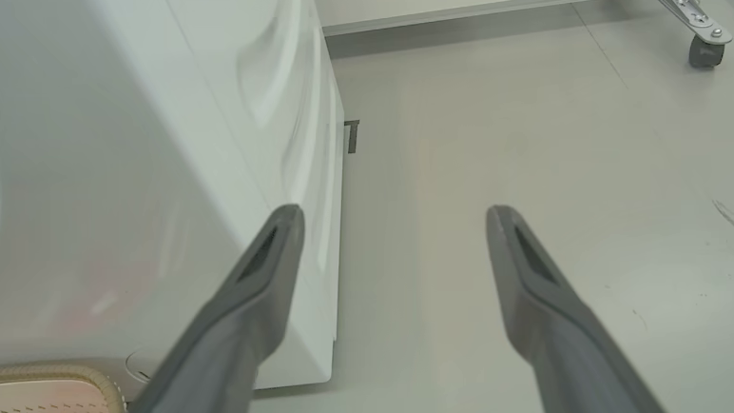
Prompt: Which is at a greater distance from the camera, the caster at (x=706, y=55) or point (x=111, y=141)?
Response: the caster at (x=706, y=55)

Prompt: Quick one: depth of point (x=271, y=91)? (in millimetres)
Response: That's 338 mm.

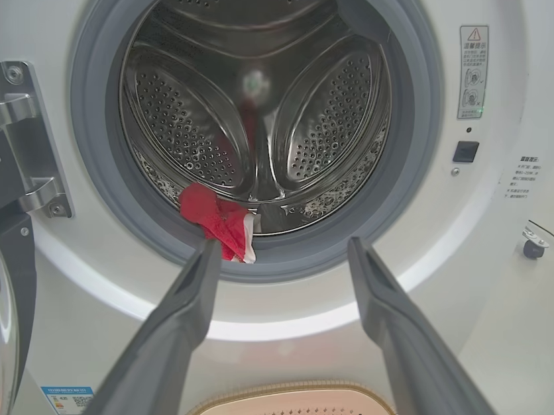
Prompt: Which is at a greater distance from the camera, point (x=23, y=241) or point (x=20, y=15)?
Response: point (x=23, y=241)

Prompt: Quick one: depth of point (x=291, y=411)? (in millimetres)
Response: That's 415 mm.

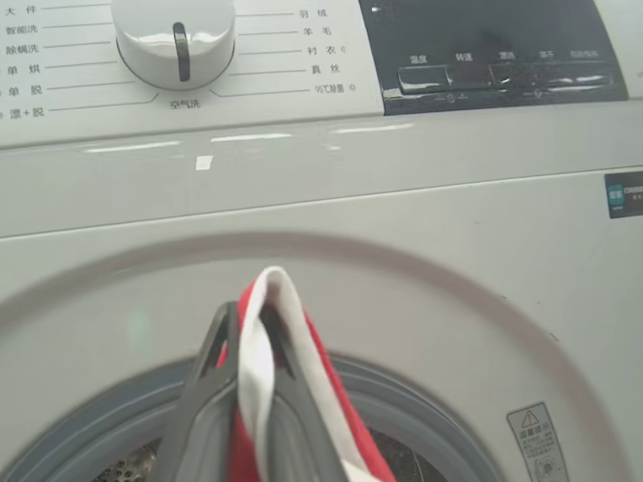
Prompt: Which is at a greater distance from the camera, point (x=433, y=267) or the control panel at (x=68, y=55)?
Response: point (x=433, y=267)

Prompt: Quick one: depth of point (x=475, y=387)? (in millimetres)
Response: That's 224 mm.

